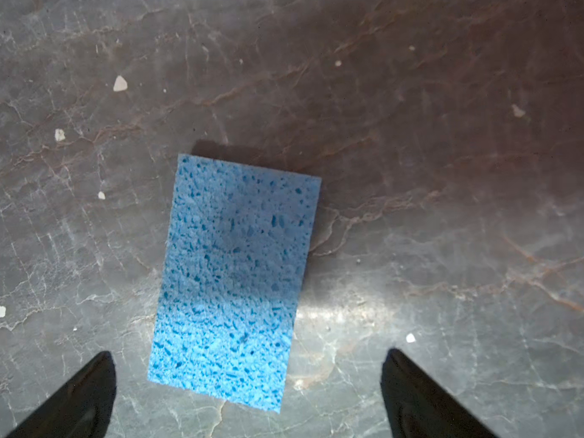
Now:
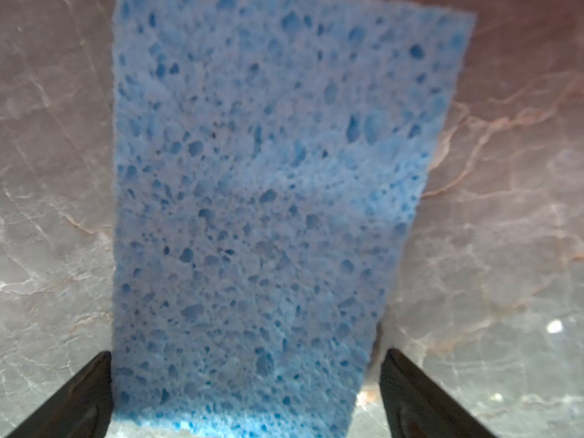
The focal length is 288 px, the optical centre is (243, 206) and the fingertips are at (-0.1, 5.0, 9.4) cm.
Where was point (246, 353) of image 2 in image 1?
[224, 337]
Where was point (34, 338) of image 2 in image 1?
[105, 331]
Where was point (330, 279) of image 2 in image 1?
[267, 294]
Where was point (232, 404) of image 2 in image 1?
[216, 370]
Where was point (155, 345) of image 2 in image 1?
[177, 330]
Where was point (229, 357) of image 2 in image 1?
[215, 338]
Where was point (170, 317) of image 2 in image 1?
[186, 312]
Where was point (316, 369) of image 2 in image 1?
[262, 349]
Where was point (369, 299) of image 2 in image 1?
[287, 306]
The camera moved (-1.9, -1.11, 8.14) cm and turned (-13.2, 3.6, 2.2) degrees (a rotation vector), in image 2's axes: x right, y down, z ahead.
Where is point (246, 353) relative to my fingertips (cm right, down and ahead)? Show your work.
Match in image 1: (224, 337)
Lens distortion: small
Without the rotation = (224, 337) rotated by (13.2, -3.6, -2.2) degrees = (211, 265)
Parallax in y = 265 − 353 = -88 px
Pixels from centre = 265 − 206 = 59 px
Depth = (focal length × move down − pixels from centre × move ahead) ÷ parallax = (288 × (-1.11) − 59 × 8.14) ÷ (-88) = (-319.68 − 480.26) ÷ (-88) = -799.94 ÷ (-88) = 9.1 cm
Right of the camera ≈ 0.1 cm
Down from the camera ≈ 4.4 cm
From the fingertips = (right, down, depth) − fingertips = (0.1, 4.4, 9.1) − (-0.1, 5.0, 9.4) = (0.2, -0.6, -0.3) cm
Would closing now pinch that exact spot? yes
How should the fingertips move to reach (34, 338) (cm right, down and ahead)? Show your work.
Match in image 1: (105, 331)
Lens distortion: small
Without the rotation = (105, 331) rotated by (13.2, -3.6, -2.2) degrees = (96, 266)
Parallax in y = 266 − 338 = -72 px
Pixels from centre = 266 − 206 = 60 px
Depth = (focal length × move down − pixels from centre × move ahead) ÷ parallax = (288 × (-1.11) − 60 × 8.14) ÷ (-72) = (-319.68 − 488.4) ÷ (-72) = -808.08 ÷ (-72) = 11.2 cm
Right of the camera ≈ -8.2 cm
Down from the camera ≈ 4.8 cm
From the fingertips = (right, down, depth) − fingertips = (-8.2, 4.8, 11.2) − (-0.1, 5.0, 9.4) = (-8.1, -0.2, 1.8) cm
Would closing now pinch that exact spot? no
